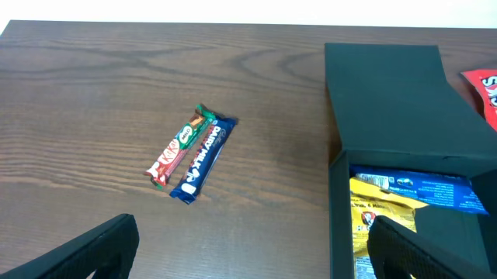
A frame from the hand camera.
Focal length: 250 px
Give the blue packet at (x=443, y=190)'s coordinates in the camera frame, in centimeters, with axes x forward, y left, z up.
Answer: (31.5, -24.3, -6.4)
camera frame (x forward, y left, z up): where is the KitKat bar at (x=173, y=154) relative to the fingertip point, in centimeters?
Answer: (28.7, 11.6, 1.1)
